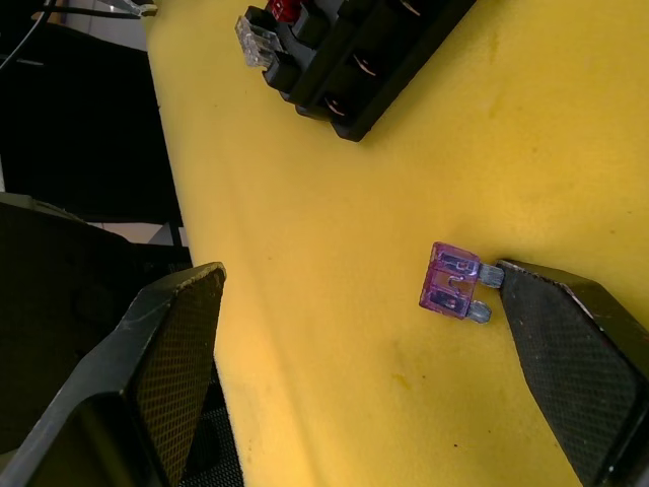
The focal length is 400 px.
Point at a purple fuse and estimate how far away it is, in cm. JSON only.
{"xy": [454, 282], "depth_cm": 9.7}
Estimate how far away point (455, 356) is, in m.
0.105
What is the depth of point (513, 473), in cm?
9.2
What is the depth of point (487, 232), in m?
0.100
